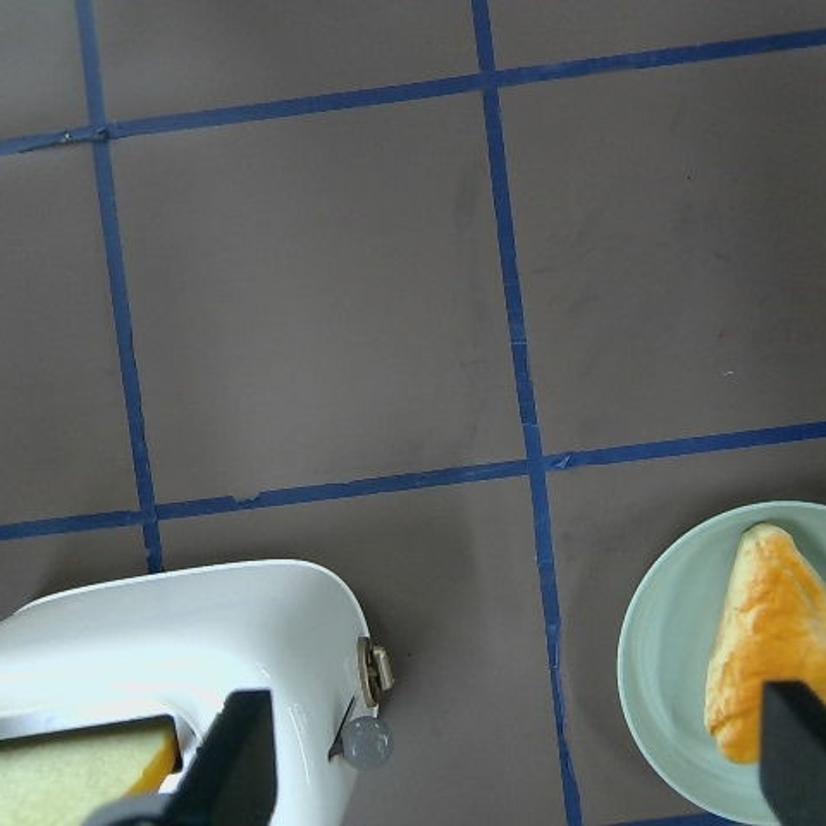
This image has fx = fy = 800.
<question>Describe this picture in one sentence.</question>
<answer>A white toaster with a slice of bread in its slot and a pale green plate holding a golden-brown pastry sit on a grey-brown surface marked with a grid of blue tape.</answer>
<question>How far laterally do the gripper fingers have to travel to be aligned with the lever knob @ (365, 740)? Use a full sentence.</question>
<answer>The horizontal offset in the image from the tool tip to the lever knob @ (365, 740) is 5.3 centimeters to the left.</answer>
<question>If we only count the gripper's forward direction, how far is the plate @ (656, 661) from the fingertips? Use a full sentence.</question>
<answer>Measured along the approach axis, the fingertips are short of the plate @ (656, 661) by 32.7 centimeters.</answer>
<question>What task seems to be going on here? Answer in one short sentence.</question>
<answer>The gripper seems to be putting bread into a toaster or taking it out.</answer>
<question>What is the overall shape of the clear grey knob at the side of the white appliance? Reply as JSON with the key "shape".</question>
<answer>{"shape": "round"}</answer>
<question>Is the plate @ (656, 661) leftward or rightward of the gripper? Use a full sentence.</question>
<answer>Relative to the gripper, the plate @ (656, 661) is on the right.</answer>
